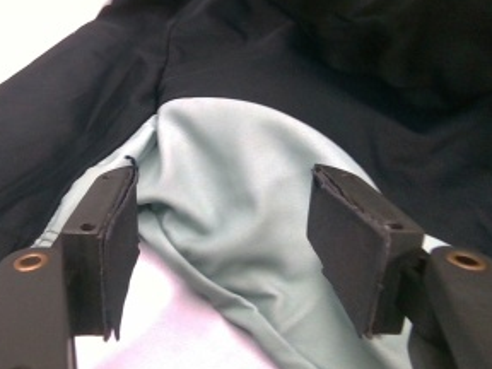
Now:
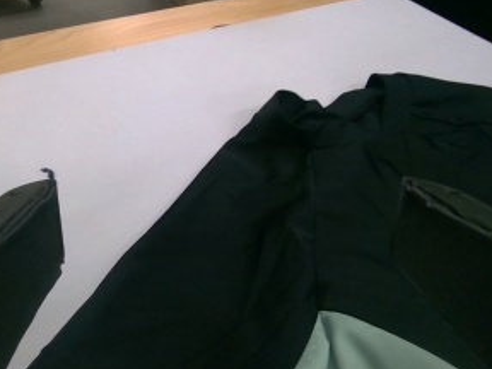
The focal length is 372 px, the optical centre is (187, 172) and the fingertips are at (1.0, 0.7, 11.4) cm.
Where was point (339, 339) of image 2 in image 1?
[161, 120]
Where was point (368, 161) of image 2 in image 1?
out of view
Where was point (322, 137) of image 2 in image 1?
out of view
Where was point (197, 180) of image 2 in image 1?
[62, 43]
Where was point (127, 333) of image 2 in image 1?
out of view
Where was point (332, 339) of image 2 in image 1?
[157, 123]
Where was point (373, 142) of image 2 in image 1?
out of view
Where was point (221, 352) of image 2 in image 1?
[52, 164]
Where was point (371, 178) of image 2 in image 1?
[233, 4]
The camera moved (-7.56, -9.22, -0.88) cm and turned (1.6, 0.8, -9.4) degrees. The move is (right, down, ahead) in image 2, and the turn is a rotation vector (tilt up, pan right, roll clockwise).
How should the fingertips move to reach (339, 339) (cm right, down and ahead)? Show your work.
Same point in image 1: (161, 120)
Lens distortion: small
Without the rotation = (161, 120) rotated by (-1.6, -0.8, 9.4) degrees = (164, 127)
Parallax in y = 127 - 339 = -212 px
Pixels from centre = 127 - 172 = -45 px
Depth = (focal length · move down - pixels from centre · move ahead) / parallax = (372 · (-9.22) - (-45) · (-0.88)) / (-212) = (-3429.84 - 39.6) / (-212) = -3469.44 / (-212) = 16.4 cm
Right of the camera = (x - centre x) · depth / focal length = (339 - 187) · 16.4 / 372 = 6.7 cm
Down from the camera = (y - centre y) · depth / focal length = (339 - 172) · 16.4 / 372 = 7.4 cm
Offset = (right, down, depth) - fingertips = (6.7, 7.4, 16.4) - (1.0, 0.7, 11.4) = (5.7, 6.7, 5.0) cm
Is that point where the fingertips would close? no
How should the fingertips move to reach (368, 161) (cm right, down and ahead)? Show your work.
Same point in image 1: out of view, so can't triangulate
Depth ≈ 23.8 cm
Right of the camera = (x - centre x) · depth / focal length = (368 - 187) · 23.8 / 372 = 11.6 cm
Down from the camera = (y - centre y) · depth / focal length = (161 - 172) · 23.8 / 372 = -0.7 cm
Offset = (right, down, depth) - fingertips = (11.6, -0.7, 23.8) - (1.0, 0.7, 11.4) = (10.6, -1.4, 12.4) cm
Is that point where the fingertips would close? no
